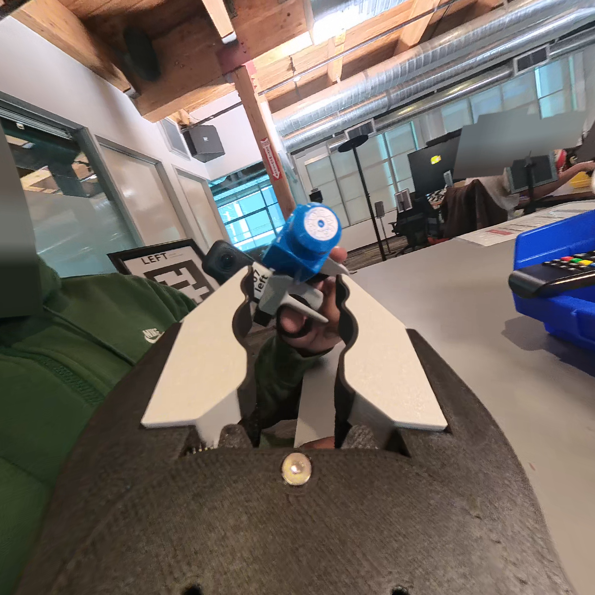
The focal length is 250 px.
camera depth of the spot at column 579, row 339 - 0.21 m
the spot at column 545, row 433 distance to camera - 0.16 m
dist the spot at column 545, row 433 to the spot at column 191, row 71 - 3.79 m
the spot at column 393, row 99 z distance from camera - 4.48 m
